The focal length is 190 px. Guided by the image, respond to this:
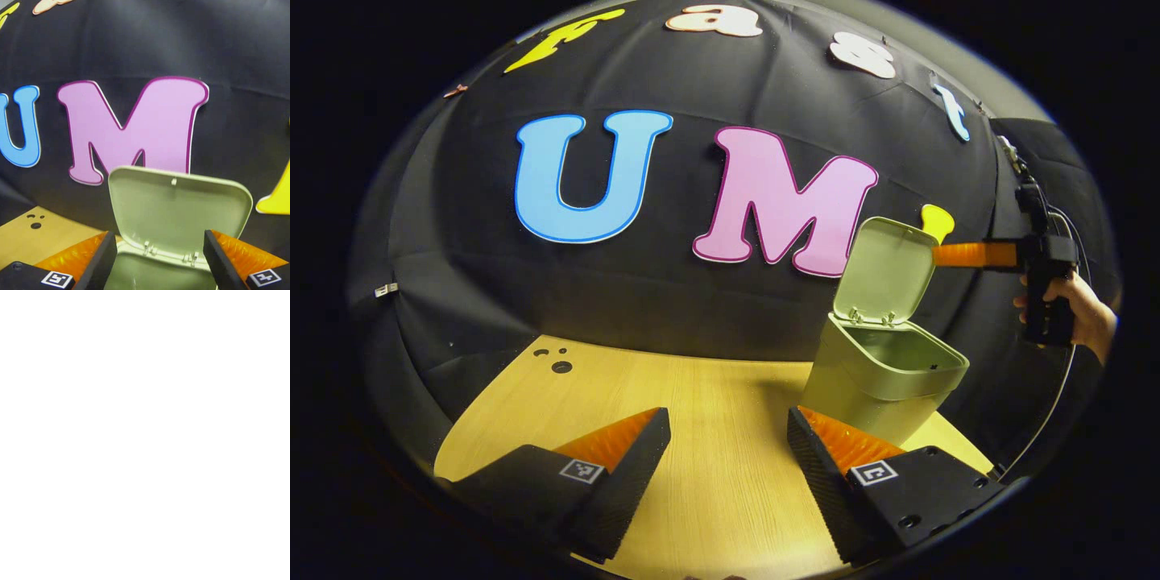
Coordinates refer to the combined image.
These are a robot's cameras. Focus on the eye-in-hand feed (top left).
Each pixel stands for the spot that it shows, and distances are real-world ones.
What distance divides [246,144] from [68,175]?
47.0 cm

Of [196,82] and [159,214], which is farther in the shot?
[196,82]

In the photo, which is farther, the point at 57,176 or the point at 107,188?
the point at 57,176

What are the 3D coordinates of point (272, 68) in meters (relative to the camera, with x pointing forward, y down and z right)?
(0.241, -0.164, 0.224)

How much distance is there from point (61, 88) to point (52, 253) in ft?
2.006

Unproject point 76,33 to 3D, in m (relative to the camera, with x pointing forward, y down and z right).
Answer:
(0.347, -0.317, -0.176)

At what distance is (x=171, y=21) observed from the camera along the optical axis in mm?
281

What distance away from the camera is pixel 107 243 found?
11.6 cm

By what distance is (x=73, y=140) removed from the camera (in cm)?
43.5

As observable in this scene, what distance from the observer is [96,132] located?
404mm

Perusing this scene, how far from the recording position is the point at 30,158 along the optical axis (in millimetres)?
515

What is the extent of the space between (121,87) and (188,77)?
0.135 m

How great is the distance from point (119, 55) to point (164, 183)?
0.301 meters

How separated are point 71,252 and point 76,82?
0.391 m

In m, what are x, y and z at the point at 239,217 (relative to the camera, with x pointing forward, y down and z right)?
(0.179, 0.096, 0.110)

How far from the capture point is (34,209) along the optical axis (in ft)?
2.454

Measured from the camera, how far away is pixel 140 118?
35.9cm

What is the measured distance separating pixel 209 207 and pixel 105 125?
0.938ft

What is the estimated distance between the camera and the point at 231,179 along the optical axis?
33.9 cm

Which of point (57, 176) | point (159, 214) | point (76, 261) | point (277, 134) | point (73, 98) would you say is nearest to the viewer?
point (76, 261)

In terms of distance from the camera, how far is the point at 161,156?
14.62 inches

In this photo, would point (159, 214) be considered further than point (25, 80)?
No

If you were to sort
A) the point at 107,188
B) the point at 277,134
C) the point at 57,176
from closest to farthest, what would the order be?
the point at 277,134
the point at 107,188
the point at 57,176
